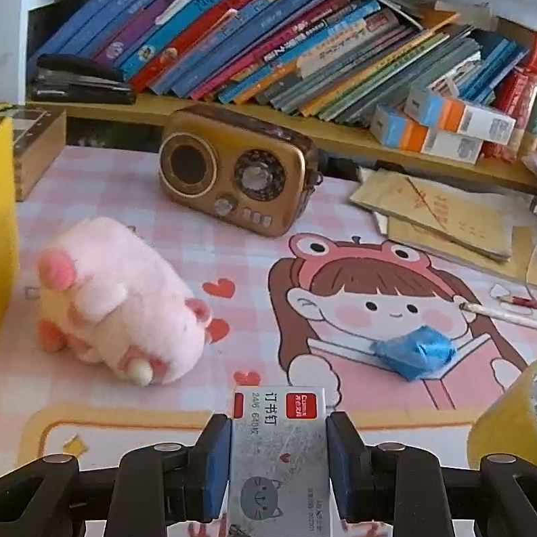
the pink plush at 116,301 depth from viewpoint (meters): 0.256
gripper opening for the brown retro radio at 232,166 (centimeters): 9.3
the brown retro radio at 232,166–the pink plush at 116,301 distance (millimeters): 207
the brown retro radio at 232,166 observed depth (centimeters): 42.2
